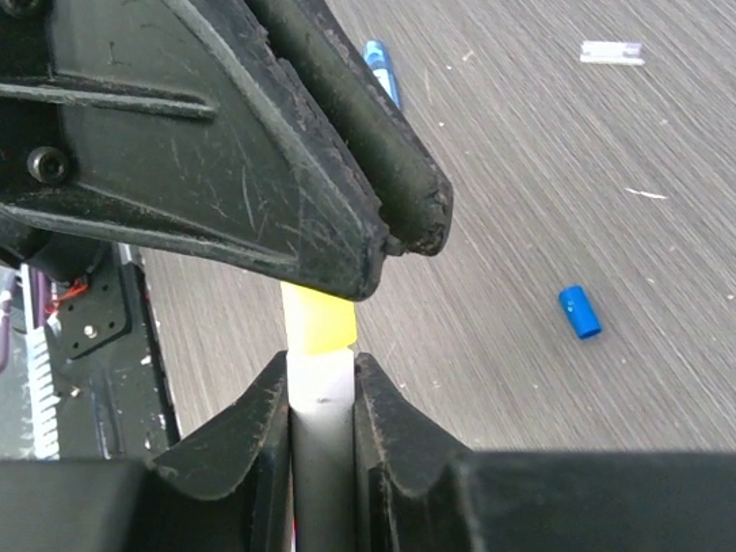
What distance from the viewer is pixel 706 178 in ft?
1.266

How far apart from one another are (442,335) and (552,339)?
2.77 inches

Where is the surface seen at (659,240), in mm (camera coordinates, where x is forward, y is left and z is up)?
(380, -183, 22)

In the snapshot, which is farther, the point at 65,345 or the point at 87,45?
the point at 65,345

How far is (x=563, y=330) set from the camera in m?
0.377

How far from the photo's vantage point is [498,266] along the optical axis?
409 mm

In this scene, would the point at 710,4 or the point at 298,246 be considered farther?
the point at 710,4

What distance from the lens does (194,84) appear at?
0.087m

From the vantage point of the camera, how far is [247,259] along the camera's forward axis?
0.301ft

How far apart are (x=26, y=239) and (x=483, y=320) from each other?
1.158 feet

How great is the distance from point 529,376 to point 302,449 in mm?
290

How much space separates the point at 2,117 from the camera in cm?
9.9

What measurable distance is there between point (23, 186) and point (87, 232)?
0.017 meters

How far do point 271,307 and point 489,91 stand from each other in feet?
0.789

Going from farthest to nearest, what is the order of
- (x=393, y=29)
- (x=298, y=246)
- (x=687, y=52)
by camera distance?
(x=393, y=29) > (x=687, y=52) > (x=298, y=246)

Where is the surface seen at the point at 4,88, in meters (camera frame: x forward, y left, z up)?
(0.095, 0.061, 0.031)

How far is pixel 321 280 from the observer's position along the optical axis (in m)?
0.088

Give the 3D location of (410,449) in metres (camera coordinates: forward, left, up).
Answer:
(0.083, -0.006, -0.025)

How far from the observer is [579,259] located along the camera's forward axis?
0.392m

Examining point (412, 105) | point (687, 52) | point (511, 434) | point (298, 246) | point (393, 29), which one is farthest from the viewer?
point (393, 29)

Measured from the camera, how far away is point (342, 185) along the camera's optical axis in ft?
0.270

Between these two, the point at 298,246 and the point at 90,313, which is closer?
the point at 298,246
